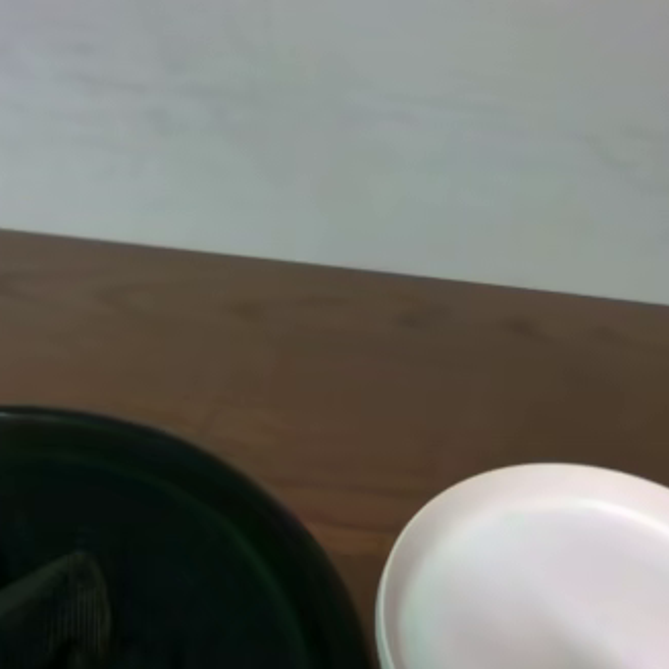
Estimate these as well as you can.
**What is the separation between the fingertips and the white plate near (x=590, y=592)?
A: 134 mm
B: 240 mm
C: 41 mm
D: 74 mm**
B: 240 mm

